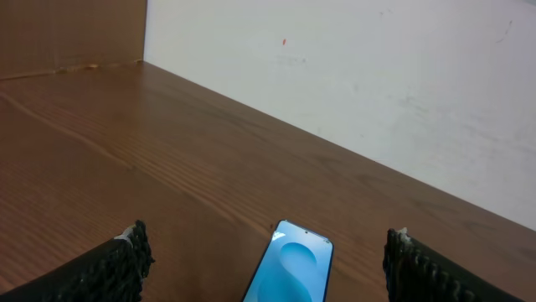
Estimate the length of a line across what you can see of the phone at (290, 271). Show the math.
Physical span ≈ 7.3 cm
Opposite edges: (261, 259), (326, 287)
Span in the image = √((326 - 261)² + (287 - 259)²) = 71 px
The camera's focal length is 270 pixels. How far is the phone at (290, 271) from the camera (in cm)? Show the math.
Depth = focal length · physical span / span in the image = 270 · 7.3 / 71 = 27.8 cm
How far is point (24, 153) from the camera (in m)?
0.325
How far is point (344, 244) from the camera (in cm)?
35.7
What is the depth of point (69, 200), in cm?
29.0
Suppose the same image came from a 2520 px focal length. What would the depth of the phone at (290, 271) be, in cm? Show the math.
Depth = focal length · physical span / span in the image = 2520 · 7.3 / 71 = 259.1 cm
